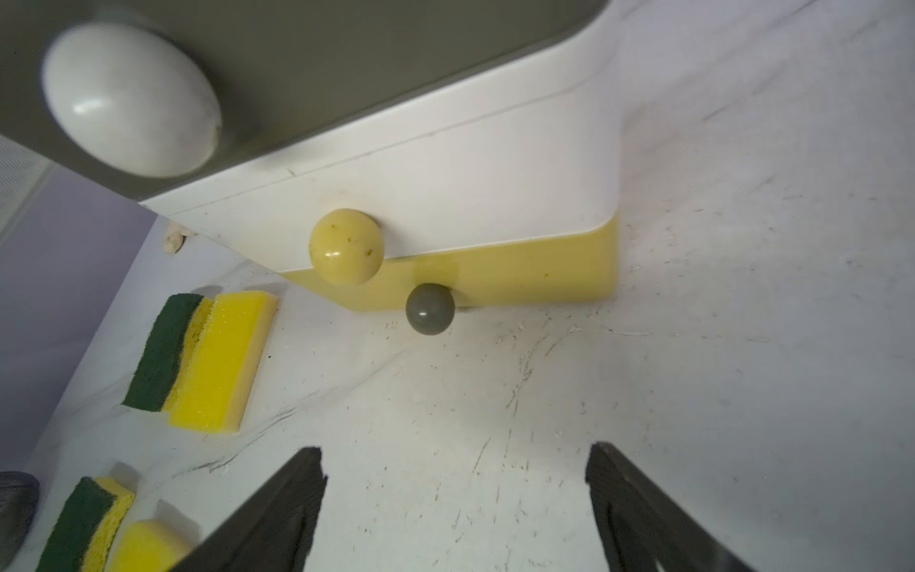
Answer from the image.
> how far till the fingertips are even with the green-backed sponge at x=173, y=338
Give it in centimeters.
Approximately 20.4cm.
> how far till the fingertips are even with the yellow sponge at x=211, y=396
Give it in centimeters.
Approximately 13.7cm.
> how far till the fingertips are even with the grey knob at x=430, y=302
Give it in centimeters.
Approximately 9.1cm.
> side-to-side offset of the grey knob at x=430, y=302 from fingertips
Give it in centimeters.
Left: 1.3cm.
> L/R offset to the green-backed sponge at x=173, y=338 from the tips (centimeters)?
Left: 28.9cm.
> The gripper needs to line up with the yellow sponge at x=211, y=396; what side-to-side move does that take (centimeters)?
Left: 20.6cm.
